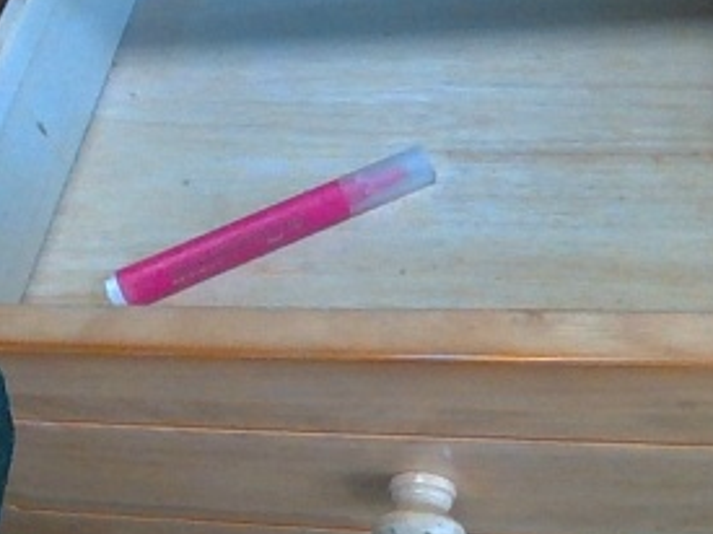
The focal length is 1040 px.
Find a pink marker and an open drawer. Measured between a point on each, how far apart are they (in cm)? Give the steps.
Pink marker: at (273, 226), depth: about 39.1 cm
Open drawer: at (592, 338), depth: about 22.6 cm
Offset in the image plane: about 8.0 cm
Depth offset = 39.1 - 22.6 = 16.5 cm
Straight-line distance = sqrt(offset in the image plane^2 + depth offset^2) = sqrt(8.0^2 + 16.5^2) = 18.3 cm
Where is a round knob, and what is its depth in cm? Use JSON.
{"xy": [418, 511], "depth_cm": 27.4}
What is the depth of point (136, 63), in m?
0.471
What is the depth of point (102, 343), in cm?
25.1
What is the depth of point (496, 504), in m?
0.284
